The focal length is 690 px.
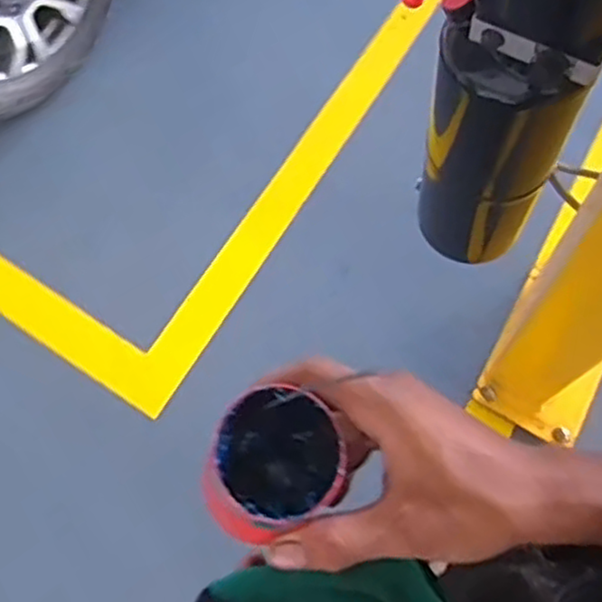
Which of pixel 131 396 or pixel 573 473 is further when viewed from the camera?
pixel 131 396

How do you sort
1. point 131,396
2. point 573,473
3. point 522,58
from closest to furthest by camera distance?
point 573,473
point 522,58
point 131,396

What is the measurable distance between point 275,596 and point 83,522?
176.3 cm

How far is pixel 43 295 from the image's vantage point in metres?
1.706

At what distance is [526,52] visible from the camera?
2.035 feet

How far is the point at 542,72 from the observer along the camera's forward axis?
632 millimetres

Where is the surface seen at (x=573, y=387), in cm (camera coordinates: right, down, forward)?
(57.2, 16.7, 148.4)

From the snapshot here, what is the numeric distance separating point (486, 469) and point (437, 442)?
0.096ft

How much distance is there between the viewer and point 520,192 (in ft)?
3.161

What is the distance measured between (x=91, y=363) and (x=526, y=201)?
107.3 centimetres

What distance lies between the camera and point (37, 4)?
65.85 inches

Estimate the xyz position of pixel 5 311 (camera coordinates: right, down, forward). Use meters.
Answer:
(-0.688, 0.005, 1.701)

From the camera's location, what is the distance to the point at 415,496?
14.32 inches

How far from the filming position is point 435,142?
904 mm

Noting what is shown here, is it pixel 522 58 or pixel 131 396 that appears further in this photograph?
pixel 131 396

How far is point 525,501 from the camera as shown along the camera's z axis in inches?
14.64

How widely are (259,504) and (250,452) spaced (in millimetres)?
28

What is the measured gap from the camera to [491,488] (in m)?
0.369

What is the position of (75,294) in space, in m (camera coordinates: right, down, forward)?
(-0.663, -0.041, 2.125)

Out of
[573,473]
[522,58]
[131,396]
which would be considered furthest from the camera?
[131,396]

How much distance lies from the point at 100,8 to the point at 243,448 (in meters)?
1.740

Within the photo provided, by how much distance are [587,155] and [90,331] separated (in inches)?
47.02
